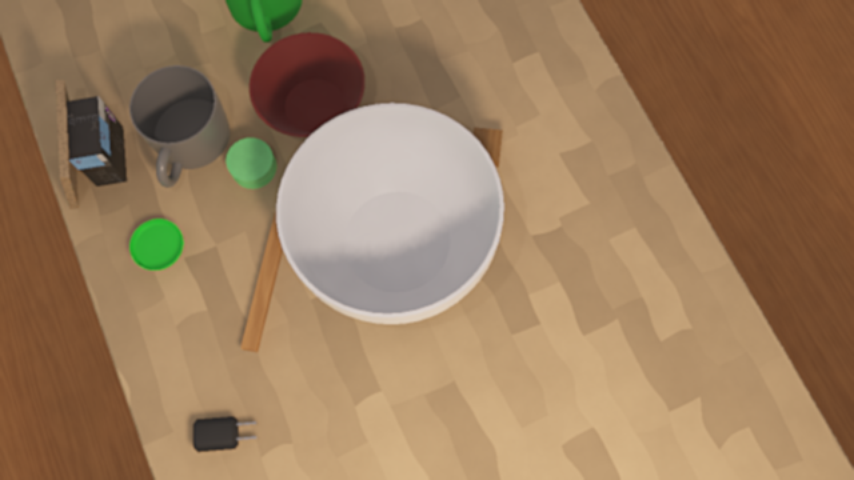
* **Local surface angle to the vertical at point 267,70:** 27°
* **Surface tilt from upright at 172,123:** 90°
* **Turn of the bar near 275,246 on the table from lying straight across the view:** 79°
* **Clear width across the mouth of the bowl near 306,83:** 4 inches
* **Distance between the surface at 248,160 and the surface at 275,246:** 3 inches
